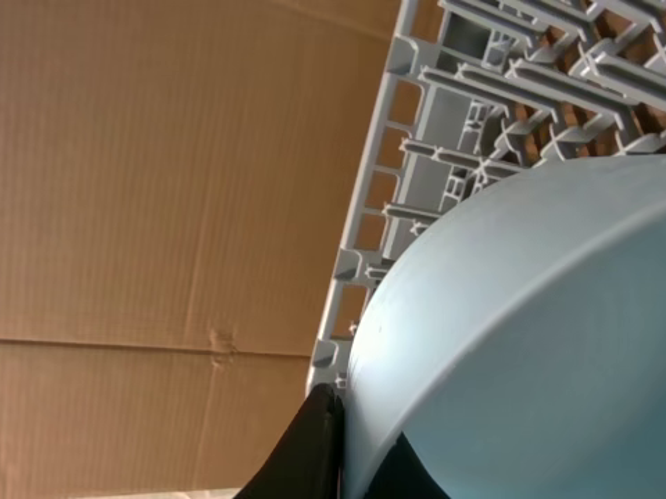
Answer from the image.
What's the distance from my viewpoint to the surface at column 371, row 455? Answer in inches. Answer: 2.5 inches
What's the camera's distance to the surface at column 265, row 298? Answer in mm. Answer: 527 millimetres
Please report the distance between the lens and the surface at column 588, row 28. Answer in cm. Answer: 28.8 centimetres
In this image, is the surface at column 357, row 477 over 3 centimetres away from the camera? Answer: yep
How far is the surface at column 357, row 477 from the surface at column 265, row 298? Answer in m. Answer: 0.470 metres
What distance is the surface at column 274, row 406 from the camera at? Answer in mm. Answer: 578 millimetres
